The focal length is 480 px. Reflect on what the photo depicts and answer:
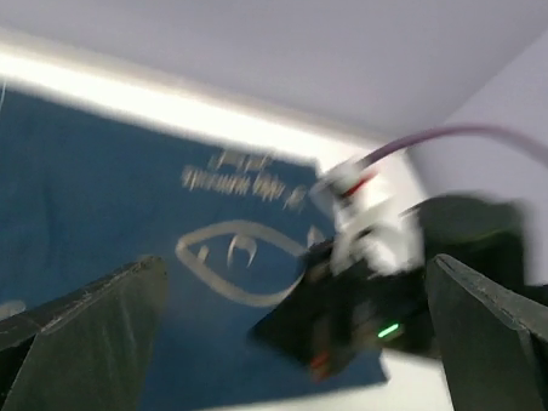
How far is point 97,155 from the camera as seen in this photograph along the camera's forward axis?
0.535 meters

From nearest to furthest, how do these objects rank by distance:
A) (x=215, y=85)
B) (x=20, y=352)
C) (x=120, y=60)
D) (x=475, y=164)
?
(x=20, y=352) < (x=120, y=60) < (x=215, y=85) < (x=475, y=164)

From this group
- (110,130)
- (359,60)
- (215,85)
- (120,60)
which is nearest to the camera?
(110,130)

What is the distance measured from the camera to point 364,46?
0.769 meters

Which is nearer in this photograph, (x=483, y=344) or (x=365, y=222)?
(x=483, y=344)

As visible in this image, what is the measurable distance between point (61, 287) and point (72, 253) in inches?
1.45

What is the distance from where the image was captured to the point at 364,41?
761 millimetres

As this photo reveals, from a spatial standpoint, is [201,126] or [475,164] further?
[475,164]

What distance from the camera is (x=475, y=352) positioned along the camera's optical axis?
104 millimetres

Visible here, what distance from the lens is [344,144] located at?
845mm

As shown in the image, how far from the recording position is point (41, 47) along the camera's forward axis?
23.00 inches

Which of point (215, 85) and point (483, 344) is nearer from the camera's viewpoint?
point (483, 344)

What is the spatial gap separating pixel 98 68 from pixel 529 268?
54.8cm

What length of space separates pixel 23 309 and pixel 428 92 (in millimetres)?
780

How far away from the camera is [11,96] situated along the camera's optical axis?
517 millimetres

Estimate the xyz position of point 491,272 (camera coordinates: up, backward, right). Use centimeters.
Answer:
(-4.1, -28.0, 13.4)

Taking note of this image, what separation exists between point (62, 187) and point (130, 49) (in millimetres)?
270

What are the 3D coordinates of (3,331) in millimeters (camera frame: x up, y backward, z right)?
(-23, -91, -50)

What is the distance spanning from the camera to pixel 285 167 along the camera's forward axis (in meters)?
0.706

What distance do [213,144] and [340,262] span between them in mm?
338

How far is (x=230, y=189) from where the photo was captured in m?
0.616

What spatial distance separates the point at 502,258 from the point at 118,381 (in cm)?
23.7

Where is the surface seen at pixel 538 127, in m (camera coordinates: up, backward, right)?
(0.141, -0.822, 0.481)
